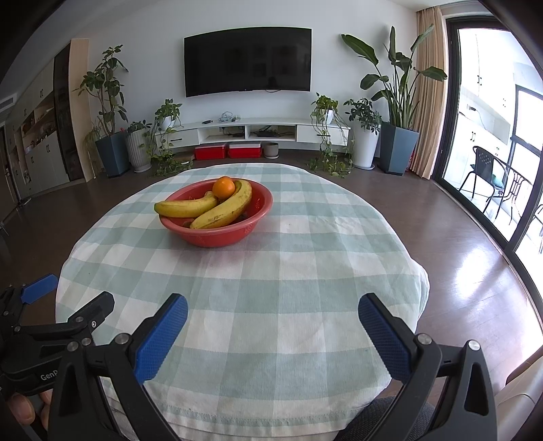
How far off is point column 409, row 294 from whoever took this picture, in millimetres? 244
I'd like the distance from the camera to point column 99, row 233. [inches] 13.7
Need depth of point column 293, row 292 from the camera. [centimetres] 26.4
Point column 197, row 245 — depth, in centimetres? 31.4
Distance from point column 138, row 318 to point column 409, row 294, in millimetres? 373
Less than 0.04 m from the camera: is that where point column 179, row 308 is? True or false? false
